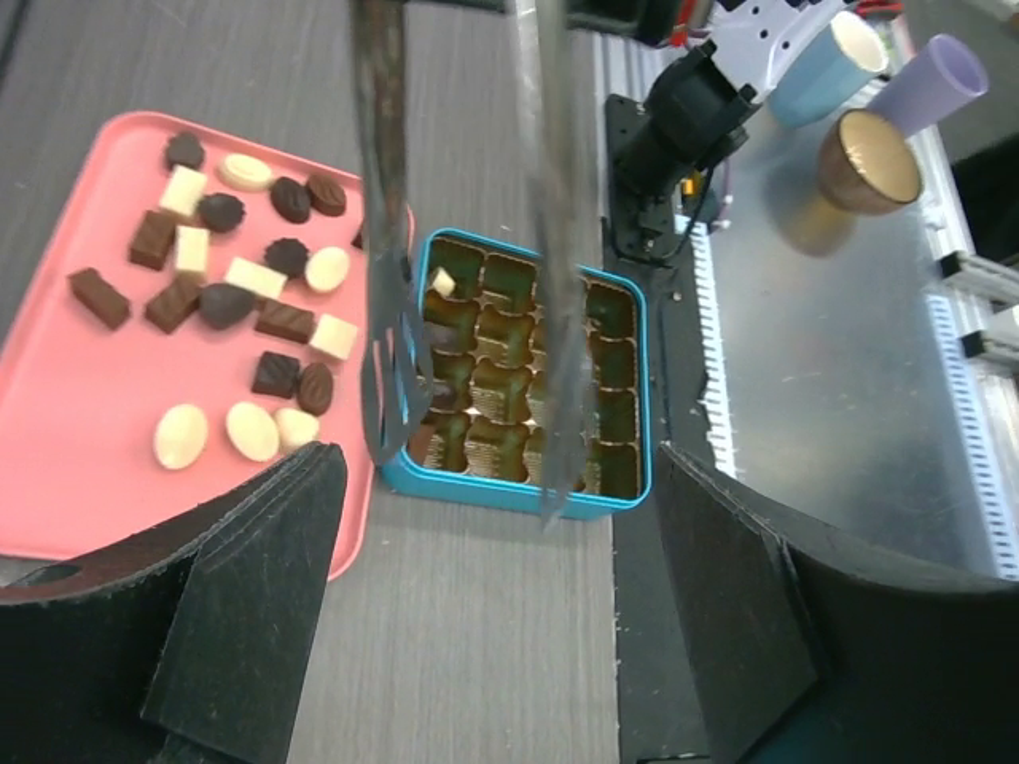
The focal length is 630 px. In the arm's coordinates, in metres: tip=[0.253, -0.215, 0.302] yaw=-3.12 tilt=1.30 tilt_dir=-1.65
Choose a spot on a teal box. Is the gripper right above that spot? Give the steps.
Teal box: at (478, 492)
Going straight down, the gripper lands at: (343, 582)
Error right in the picture ≈ 0.076 m
Error up in the picture ≈ 0.055 m
Picture right, in the arm's axes = (cos(yaw), sin(yaw)) = (cos(-3.12), sin(-3.12)) = (-1.000, -0.022)
Picture up, in the arm's axes = (-sin(yaw), cos(yaw)) = (0.022, -1.000)
Move = error right · picture right + error up · picture up = 0.076 · (-1.000, -0.022) + 0.055 · (0.022, -1.000) = (-0.075, -0.057) m
New position = tip + move = (0.253, -0.215) + (-0.075, -0.057) = (0.178, -0.272) m
Distance to move = √((-0.075)² + (-0.057)²) = 0.094 m
Lined up (within 0.02 m)? 0.094 ≥ 0.02, so no
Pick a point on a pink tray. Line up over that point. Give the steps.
Pink tray: at (64, 462)
Going straight down, the gripper lands at: (343, 582)
Error right in the picture ≈ -0.164 m
Error up in the picture ≈ 0.060 m
Picture right, in the arm's axes = (cos(yaw), sin(yaw)) = (cos(-3.12), sin(-3.12)) = (-1.000, -0.022)
Picture up, in the arm's axes = (-sin(yaw), cos(yaw)) = (0.022, -1.000)
Move = error right · picture right + error up · picture up = -0.164 · (-1.000, -0.022) + 0.060 · (0.022, -1.000) = (0.165, -0.056) m
New position = tip + move = (0.253, -0.215) + (0.165, -0.056) = (0.418, -0.271) m
Distance to move = √(0.165² + (-0.056)²) = 0.174 m
Lined up already (within 0.02 m)? 0.174 ≥ 0.02, so no
